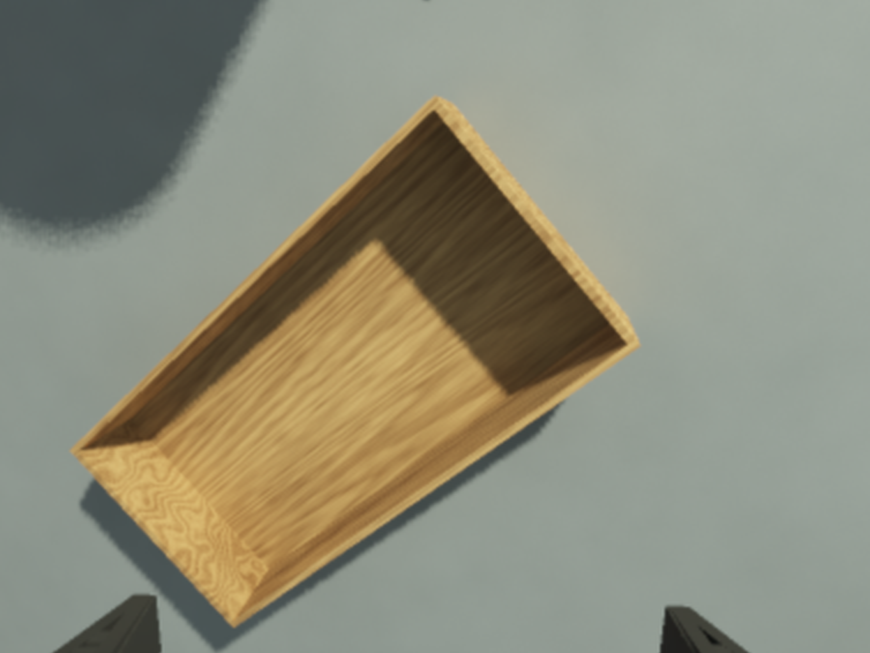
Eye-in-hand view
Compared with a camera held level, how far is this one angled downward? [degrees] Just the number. 73
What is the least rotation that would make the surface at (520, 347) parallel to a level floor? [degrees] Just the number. 0
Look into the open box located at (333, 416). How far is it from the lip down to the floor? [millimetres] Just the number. 27
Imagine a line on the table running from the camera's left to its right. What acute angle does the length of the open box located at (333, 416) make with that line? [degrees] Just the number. 41
